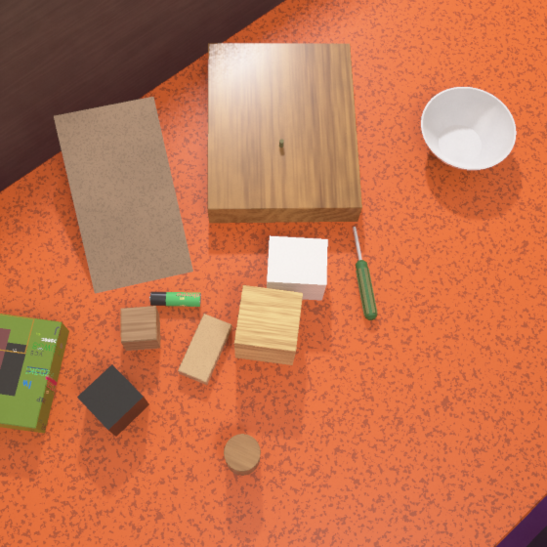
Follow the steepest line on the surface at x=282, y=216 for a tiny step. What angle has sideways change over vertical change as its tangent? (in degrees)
0 deg.
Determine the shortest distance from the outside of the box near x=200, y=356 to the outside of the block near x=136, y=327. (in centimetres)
2.7 centimetres.
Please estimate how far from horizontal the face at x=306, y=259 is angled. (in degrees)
0 deg.
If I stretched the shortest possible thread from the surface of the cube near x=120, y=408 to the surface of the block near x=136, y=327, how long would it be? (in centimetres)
2.4 centimetres.
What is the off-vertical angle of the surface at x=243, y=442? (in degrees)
90 deg.
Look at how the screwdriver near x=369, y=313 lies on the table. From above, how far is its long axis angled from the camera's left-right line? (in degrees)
82 deg.
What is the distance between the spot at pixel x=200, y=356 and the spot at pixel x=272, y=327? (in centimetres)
8.2 centimetres.
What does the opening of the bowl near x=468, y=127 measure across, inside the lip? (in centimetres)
9.8 centimetres.
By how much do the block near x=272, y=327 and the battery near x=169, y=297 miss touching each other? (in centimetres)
4.2 centimetres.
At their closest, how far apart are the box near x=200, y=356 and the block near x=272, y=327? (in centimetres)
0.8 centimetres.
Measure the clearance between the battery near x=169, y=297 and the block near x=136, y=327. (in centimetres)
0.9 centimetres.
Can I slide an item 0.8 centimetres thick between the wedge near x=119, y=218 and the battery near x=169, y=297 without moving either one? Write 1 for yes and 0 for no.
1
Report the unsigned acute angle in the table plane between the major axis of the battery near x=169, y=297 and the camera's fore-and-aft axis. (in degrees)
87 deg.
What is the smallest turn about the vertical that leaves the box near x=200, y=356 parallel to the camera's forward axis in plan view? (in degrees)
17 deg.
